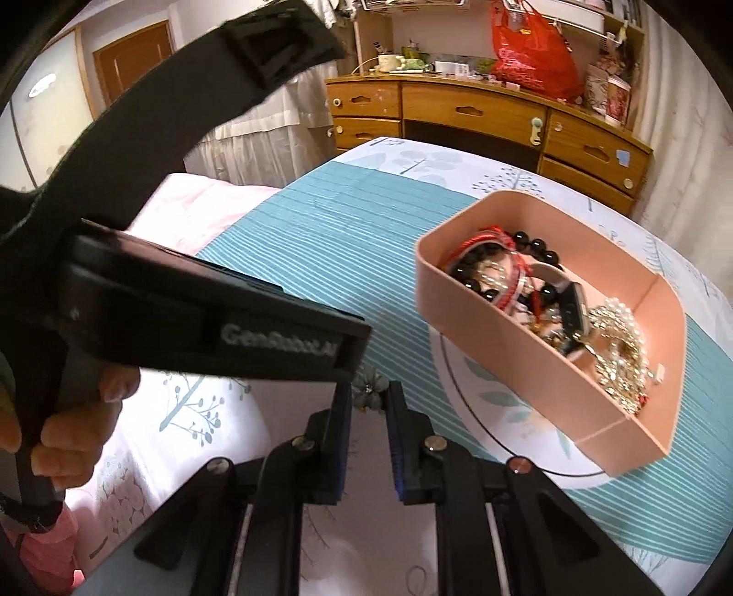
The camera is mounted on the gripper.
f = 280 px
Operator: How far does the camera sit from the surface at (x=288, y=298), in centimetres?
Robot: About 6.1 centimetres from the camera.
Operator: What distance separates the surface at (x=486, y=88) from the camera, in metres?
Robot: I'd estimate 0.571 metres.
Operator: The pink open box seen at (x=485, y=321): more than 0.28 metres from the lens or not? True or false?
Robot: False.
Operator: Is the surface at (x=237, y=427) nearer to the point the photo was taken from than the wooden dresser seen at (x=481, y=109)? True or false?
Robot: True.
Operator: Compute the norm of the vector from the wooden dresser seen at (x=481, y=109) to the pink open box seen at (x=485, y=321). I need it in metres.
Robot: I get 0.866 metres.
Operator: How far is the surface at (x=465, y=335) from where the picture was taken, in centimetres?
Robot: Looks like 14.8 centimetres.
